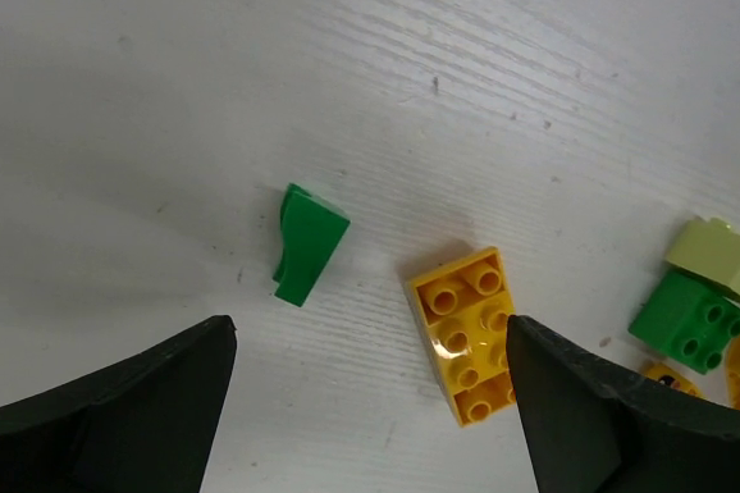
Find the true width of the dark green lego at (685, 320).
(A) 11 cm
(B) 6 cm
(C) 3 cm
(C) 3 cm
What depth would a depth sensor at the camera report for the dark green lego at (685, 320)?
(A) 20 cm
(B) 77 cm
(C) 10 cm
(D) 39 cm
(A) 20 cm
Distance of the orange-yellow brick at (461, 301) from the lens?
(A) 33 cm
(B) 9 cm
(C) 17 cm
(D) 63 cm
(C) 17 cm
